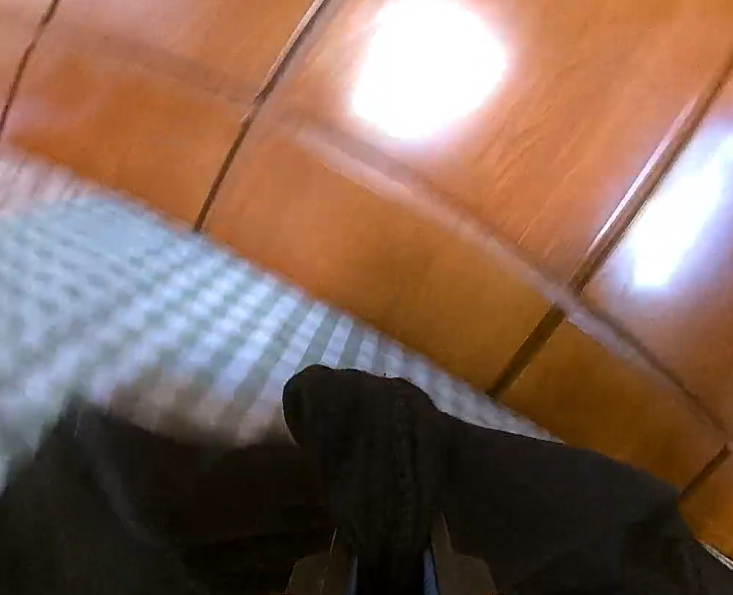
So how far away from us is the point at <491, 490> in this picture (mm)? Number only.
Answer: 164
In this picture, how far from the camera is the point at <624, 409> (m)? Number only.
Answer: 0.509
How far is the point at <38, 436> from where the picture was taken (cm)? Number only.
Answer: 16.4
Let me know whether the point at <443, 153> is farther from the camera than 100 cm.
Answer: no
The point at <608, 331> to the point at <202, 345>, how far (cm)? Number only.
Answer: 43.6
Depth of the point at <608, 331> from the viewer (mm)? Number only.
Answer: 483
